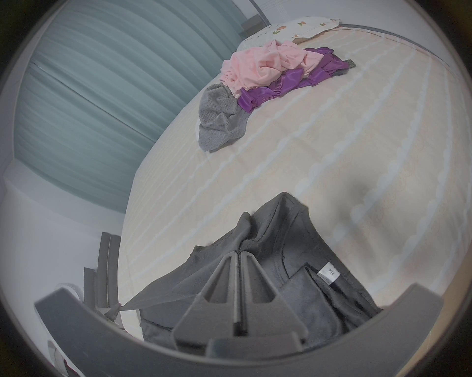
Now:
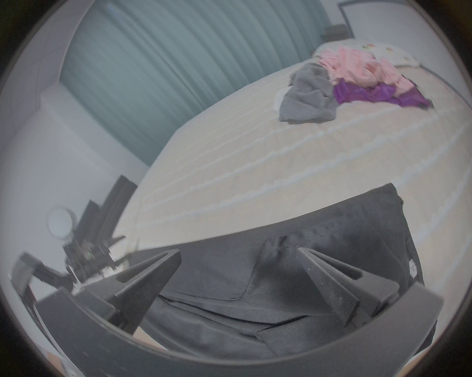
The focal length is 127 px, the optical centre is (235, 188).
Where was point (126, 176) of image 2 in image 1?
[108, 232]
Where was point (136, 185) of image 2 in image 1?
[119, 237]
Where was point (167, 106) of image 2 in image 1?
[120, 152]
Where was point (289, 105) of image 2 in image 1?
[204, 136]
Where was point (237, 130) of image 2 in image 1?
[176, 168]
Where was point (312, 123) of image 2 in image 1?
[226, 147]
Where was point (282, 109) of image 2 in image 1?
[200, 141]
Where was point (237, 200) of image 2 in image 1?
[185, 239]
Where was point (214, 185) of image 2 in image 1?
[169, 229]
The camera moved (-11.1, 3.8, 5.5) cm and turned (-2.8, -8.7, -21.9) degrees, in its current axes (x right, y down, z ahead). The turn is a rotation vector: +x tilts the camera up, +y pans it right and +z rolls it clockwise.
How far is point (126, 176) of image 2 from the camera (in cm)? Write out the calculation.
Same point in image 1: (108, 232)
Lens distortion: too large to triangulate
Estimated depth ≈ 183.2 cm
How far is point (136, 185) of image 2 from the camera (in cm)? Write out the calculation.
Same point in image 1: (119, 237)
Lens distortion: too large to triangulate
Estimated depth ≈ 190.2 cm
